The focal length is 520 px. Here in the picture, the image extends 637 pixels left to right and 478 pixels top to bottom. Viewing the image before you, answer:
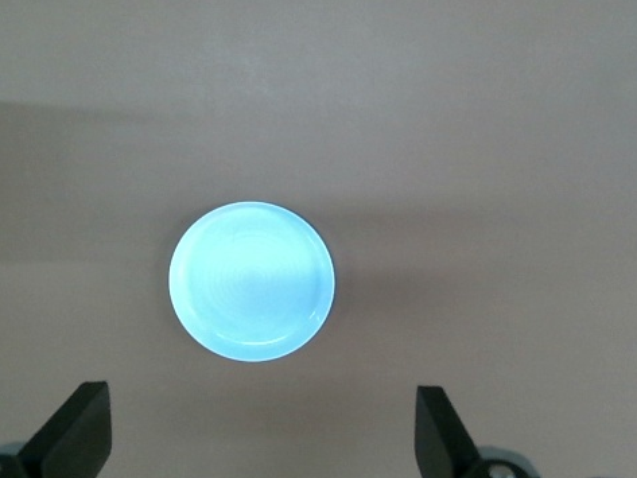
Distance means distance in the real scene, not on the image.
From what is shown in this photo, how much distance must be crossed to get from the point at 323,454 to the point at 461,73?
47.8 centimetres

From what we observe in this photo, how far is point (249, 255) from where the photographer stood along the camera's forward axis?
59.9cm

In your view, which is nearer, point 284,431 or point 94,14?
point 94,14

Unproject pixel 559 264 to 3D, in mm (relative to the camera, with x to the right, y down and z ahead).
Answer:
(281, 29, 617)

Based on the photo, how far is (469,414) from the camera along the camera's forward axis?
2.121ft

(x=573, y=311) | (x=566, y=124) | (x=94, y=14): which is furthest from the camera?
(x=573, y=311)

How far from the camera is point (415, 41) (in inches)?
22.24

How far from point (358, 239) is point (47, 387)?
412 mm

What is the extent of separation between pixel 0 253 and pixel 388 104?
18.81 inches

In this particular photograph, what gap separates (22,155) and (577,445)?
74.3 centimetres

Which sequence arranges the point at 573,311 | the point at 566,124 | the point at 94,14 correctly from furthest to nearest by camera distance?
the point at 573,311 > the point at 566,124 > the point at 94,14

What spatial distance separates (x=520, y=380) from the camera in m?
0.641

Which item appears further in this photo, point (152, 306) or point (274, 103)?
point (152, 306)

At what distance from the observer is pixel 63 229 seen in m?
0.590

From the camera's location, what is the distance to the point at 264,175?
58.8 centimetres

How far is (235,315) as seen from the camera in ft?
1.994

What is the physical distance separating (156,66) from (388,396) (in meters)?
0.468

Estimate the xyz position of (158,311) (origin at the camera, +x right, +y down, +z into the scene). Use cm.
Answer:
(-18.9, 8.5, 61.2)

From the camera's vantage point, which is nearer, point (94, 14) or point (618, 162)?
point (94, 14)

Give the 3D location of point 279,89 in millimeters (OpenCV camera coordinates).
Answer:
(-44, -166, 570)

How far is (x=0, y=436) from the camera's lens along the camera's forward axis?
630 millimetres

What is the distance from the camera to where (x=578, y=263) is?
0.617m

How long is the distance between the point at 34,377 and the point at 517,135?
63.3 cm
